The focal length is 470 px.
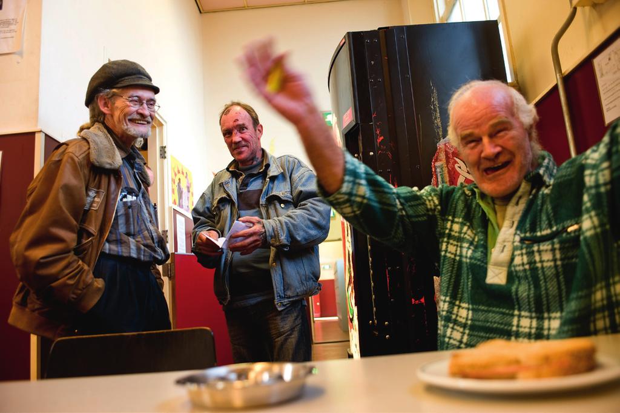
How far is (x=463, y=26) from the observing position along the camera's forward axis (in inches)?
100

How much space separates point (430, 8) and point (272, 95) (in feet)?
17.1

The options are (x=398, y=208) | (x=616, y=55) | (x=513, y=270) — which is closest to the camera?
(x=513, y=270)

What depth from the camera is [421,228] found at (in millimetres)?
1305

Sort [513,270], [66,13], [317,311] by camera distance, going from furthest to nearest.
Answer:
1. [317,311]
2. [66,13]
3. [513,270]

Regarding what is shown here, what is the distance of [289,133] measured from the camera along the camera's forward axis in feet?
19.6

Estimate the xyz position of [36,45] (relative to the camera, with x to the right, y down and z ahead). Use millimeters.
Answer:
(-1283, -756, 2219)

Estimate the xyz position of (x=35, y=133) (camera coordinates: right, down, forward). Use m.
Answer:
(-1.22, -0.32, 2.11)

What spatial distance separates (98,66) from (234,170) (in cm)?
134

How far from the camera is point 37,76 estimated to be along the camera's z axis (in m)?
2.19

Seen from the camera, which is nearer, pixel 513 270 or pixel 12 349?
pixel 513 270

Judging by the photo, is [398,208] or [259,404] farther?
[398,208]

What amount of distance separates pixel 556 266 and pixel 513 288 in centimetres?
10

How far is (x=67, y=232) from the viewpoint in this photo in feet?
4.90

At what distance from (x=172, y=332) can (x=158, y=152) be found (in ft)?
10.3

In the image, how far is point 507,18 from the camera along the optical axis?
3094 millimetres

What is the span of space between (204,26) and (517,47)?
4528mm

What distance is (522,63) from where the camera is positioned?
113 inches

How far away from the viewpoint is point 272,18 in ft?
20.7

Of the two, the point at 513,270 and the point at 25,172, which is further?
the point at 25,172

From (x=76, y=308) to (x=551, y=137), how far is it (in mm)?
2315

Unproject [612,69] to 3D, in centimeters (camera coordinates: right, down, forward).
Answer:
(123, -56, 192)

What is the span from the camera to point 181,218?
4.43 metres
